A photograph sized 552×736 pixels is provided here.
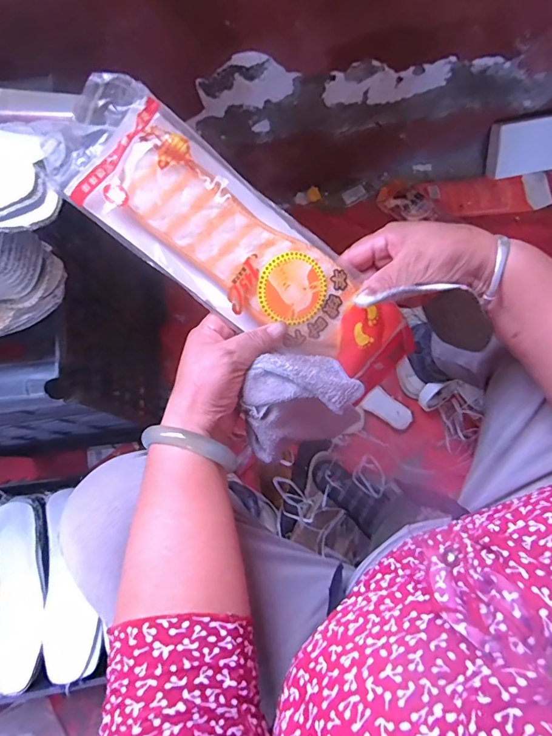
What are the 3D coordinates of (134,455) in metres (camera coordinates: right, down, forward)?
(-0.123, 0.077, 0.387)

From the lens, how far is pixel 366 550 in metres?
0.795

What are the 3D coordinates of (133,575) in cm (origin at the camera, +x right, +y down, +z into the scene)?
(-9.5, 13.9, 29.7)

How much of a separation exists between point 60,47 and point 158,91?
0.131m

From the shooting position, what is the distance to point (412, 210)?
0.917 m

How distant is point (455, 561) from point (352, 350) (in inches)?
7.03

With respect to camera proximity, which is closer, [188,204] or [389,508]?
[188,204]

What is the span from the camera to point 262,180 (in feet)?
2.939

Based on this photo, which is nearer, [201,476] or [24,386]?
[201,476]

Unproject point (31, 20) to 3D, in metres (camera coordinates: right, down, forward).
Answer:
(-0.281, -0.399, 0.509)

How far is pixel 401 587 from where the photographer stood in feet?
0.952

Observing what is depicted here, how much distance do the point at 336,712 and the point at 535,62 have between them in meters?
0.983

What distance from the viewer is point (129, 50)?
56.8 cm

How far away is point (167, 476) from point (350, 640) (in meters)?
0.158

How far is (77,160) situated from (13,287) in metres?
0.107

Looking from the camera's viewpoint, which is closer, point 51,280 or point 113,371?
point 51,280

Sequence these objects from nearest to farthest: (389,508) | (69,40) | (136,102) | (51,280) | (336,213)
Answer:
(136,102)
(51,280)
(69,40)
(389,508)
(336,213)

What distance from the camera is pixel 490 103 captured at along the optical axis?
0.861 metres

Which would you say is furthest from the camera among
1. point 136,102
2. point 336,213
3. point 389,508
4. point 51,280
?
point 336,213

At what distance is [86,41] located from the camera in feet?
1.783

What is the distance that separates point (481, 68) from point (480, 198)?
255 millimetres

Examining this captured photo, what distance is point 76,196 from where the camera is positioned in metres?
0.323

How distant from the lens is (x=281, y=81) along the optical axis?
676 mm
